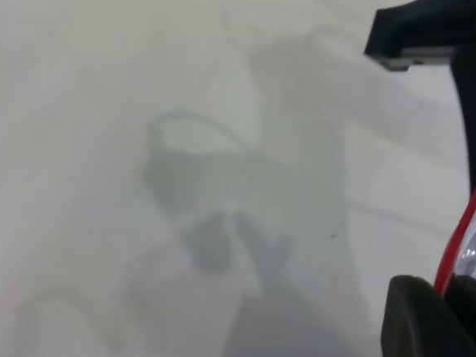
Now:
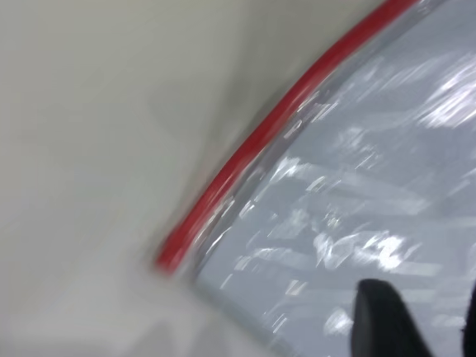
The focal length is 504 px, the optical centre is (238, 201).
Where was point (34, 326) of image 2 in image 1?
out of view
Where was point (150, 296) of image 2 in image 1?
out of view
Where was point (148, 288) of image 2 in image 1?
out of view
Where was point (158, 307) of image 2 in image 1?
out of view
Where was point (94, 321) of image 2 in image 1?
out of view
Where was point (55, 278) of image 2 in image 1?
out of view
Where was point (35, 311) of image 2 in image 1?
out of view
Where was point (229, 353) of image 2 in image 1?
out of view
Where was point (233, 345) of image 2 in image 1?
out of view
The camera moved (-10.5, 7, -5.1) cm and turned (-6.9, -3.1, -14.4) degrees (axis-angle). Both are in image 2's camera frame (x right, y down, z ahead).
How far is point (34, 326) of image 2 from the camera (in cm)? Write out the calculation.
Match in image 1: out of view, so can't triangulate
Depth ≈ 20.6 cm
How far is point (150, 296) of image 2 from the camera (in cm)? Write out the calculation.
Match in image 1: out of view, so can't triangulate
Depth ≈ 22.7 cm
